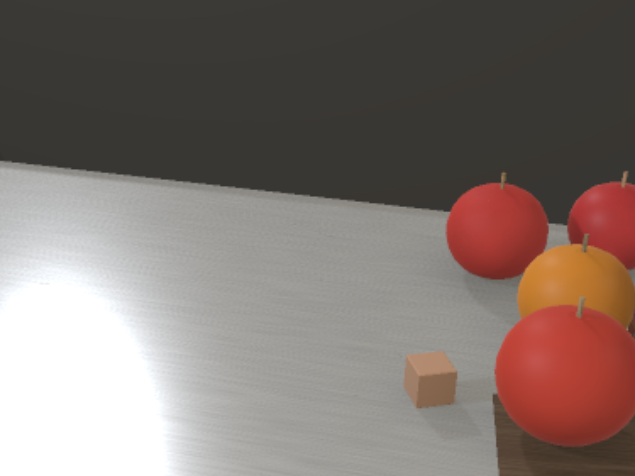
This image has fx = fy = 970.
So is the cube @ (430, 380) further from the camera than 71cm, would you say?
[A] No
[B] Yes

A

Relative to the camera, is point (576, 402) nearer than point (408, 346)?
[A] Yes
[B] No

A

Depth reading at point (630, 351)?
[A] 69.5cm
[B] 29.5cm
[C] 106.7cm
[D] 45.3cm

D

Find the real distance, not the image one, between point (630, 351) and the cube @ (430, 380).
[A] 10.0cm
[B] 7.1cm

A

Of point (537, 324) and point (138, 326), which lies nearer to the camera?
[A] point (537, 324)
[B] point (138, 326)

A

Which is farther out, point (600, 273) or point (623, 400)?
[A] point (600, 273)
[B] point (623, 400)

A

